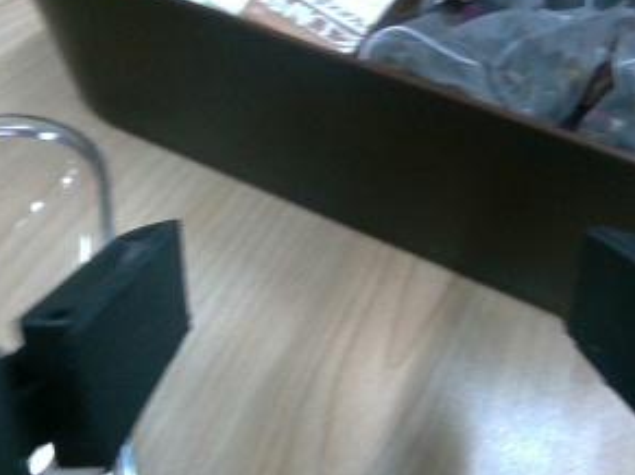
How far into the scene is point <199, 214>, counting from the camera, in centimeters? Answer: 15.7
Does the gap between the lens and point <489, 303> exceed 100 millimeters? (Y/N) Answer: Y.
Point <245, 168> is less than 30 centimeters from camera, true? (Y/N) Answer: Y.
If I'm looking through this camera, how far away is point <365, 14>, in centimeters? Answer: 17.4
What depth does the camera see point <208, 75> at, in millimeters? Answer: 131
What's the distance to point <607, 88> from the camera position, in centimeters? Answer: 12.2
